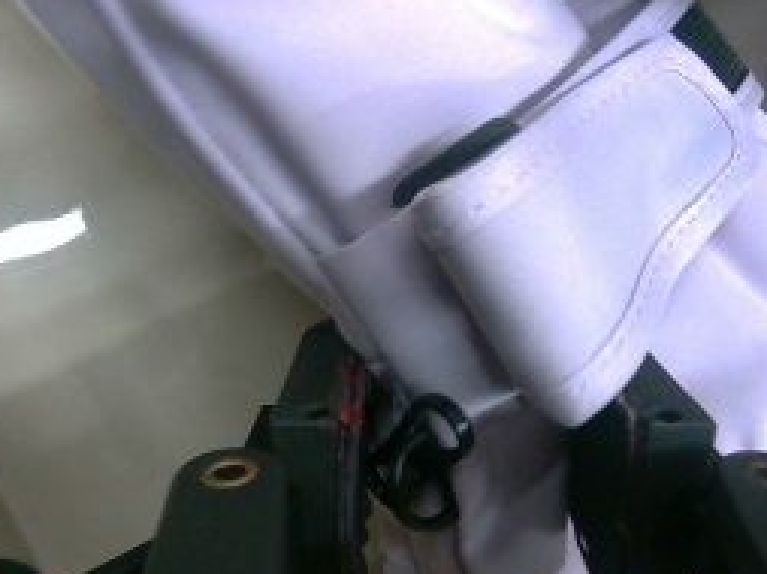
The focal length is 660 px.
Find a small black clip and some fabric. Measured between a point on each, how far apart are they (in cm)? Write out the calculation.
Small black clip: at (412, 460), depth ≈ 8.6 cm
Fabric: at (653, 231), depth ≈ 8.2 cm
Offset in the image plane ≈ 4.2 cm
Depth offset = 8.6 − 8.2 = 0.4 cm
Distance = √(offset in the image plane² + depth offset²) = √(4.2² + 0.4²) = 4.2 cm
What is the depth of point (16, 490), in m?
0.135
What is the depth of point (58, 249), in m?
0.143
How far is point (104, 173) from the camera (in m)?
0.147
